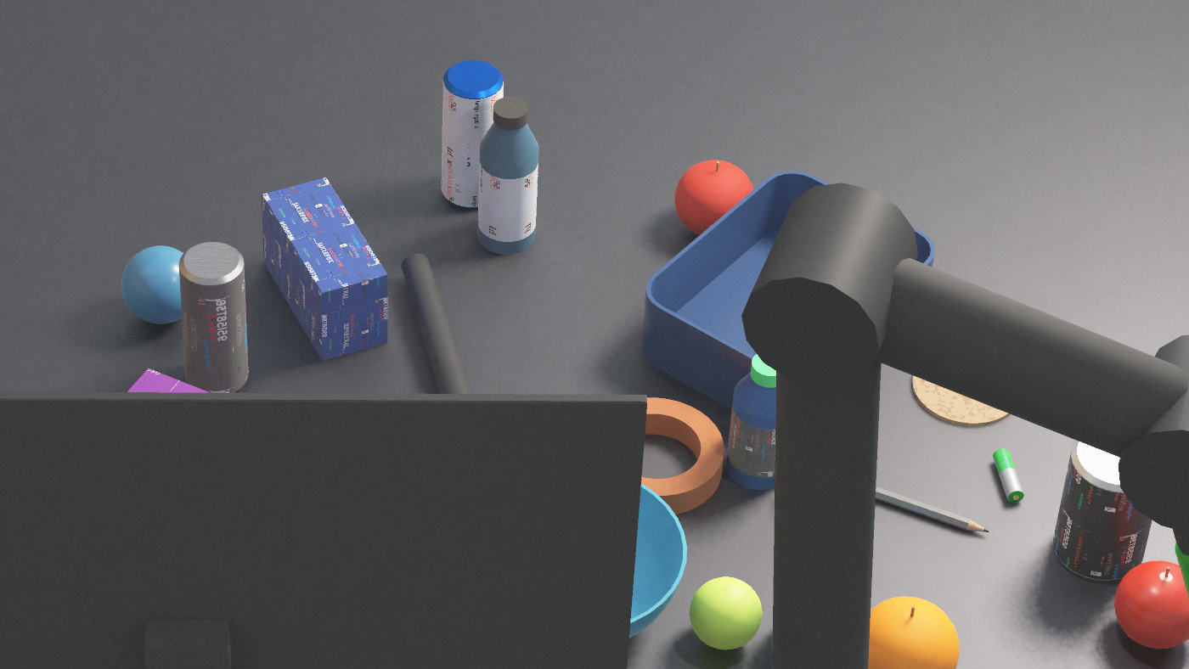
Input: Could you tell me how far apart the can at (x=466, y=126) and the battery at (x=1008, y=475) really are? Reply in plain English.
Output: Around 0.57 m, point to point.
Input: Could you tell me how far apart the ball at (x=725, y=613) and point (x=677, y=480) really are? Reply in plain English.
Output: Around 0.17 m, point to point.
Input: Could you tell me how far apart point (x=943, y=316) and point (x=1040, y=353) really are? Reply in plain English.
Output: Around 0.06 m, point to point.
Input: Could you tell me how far apart point (x=470, y=195) and point (x=260, y=33) really are? Reply in plain English.
Output: Around 0.32 m, point to point.
Input: Could you tell me how far apart point (x=1144, y=344) and point (x=375, y=4) really are? Reply in plain English.
Output: Around 0.82 m, point to point.
Input: Which one is farther, camera-wise: point (x=260, y=33) or the ball at (x=725, y=613)? Reply in plain English.
Output: Point (x=260, y=33) is further.
Input: From the camera, how far is the can at (x=466, y=126)? Reply in plain English.
Output: The can at (x=466, y=126) sits about 2.85 m away.
Input: What's the distance from my viewpoint to point (x=1040, y=353)? Reply in plain English.
Output: It's 1.90 m away.
